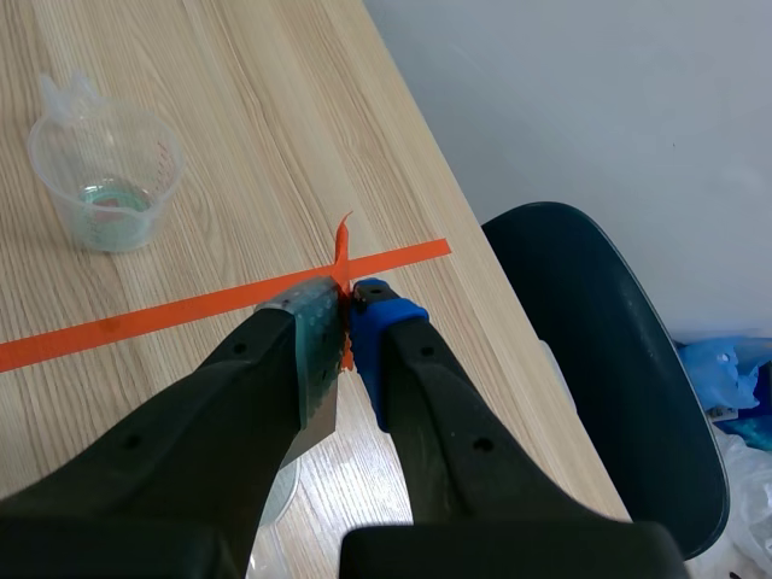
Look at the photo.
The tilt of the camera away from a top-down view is 35°.
